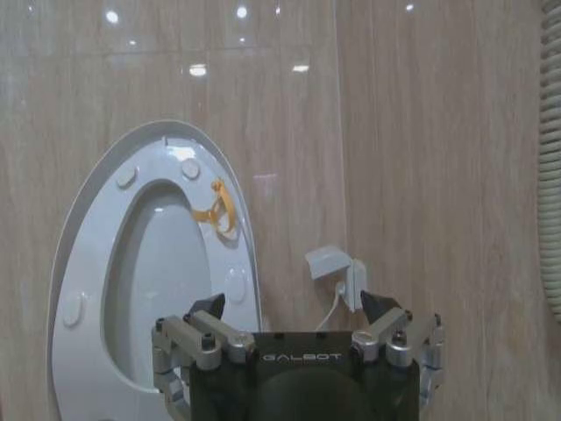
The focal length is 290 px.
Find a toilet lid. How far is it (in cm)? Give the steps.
Location: (141, 253)
Edges: (53, 271), (255, 271)
Span in the image = 255 - 53 = 202 px
Physical span ≈ 37.1 cm
Distance from the camera = focal length × physical span / span in the image = 290 × 37.1 / 202 = 53.3 cm
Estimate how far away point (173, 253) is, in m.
0.590
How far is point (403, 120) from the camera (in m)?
0.543
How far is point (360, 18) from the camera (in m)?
0.716
